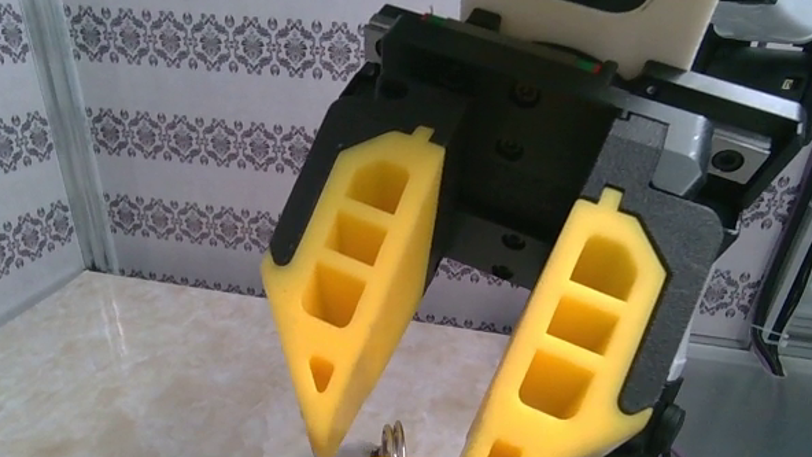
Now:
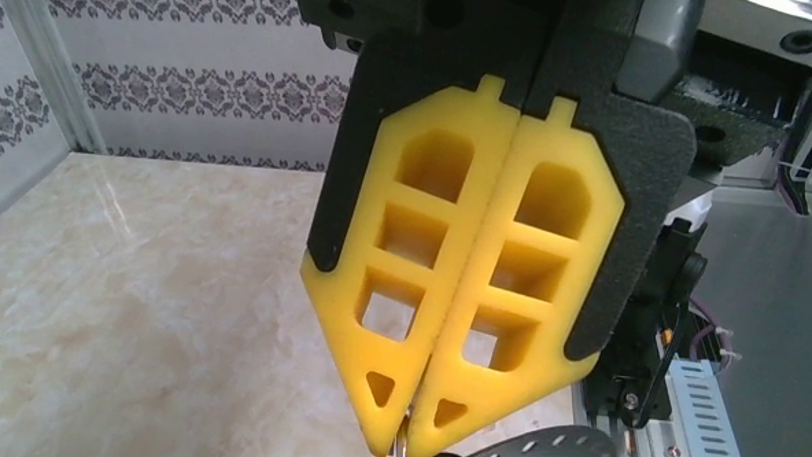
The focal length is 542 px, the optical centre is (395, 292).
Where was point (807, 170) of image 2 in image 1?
[778, 334]
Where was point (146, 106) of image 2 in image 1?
[163, 234]
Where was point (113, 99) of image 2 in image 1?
[134, 226]
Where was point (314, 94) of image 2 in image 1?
hidden
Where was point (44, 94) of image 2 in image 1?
[72, 216]
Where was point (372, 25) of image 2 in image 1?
moved
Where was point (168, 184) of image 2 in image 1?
[172, 306]
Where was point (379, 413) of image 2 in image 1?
moved
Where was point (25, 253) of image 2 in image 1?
[22, 361]
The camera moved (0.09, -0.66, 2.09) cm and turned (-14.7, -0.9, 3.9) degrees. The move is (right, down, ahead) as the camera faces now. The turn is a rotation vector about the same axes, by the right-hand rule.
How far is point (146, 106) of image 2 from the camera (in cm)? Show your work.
Match in image 1: (163, 234)
Lens distortion: small
Corrected for the turn = (163, 234) rotated by (14.7, 0.9, -3.9) degrees = (151, 104)
Parallax in x = 151 − 146 = 5 px, too small to triangulate
Estimated depth ≈ 80.9 cm
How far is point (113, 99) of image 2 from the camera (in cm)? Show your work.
Match in image 1: (134, 226)
Lens distortion: small
Corrected for the turn = (134, 226) rotated by (14.7, 0.9, -3.9) degrees = (119, 98)
Parallax in x = 119 − 113 = 6 px, too small to triangulate
Estimated depth ≈ 81.1 cm
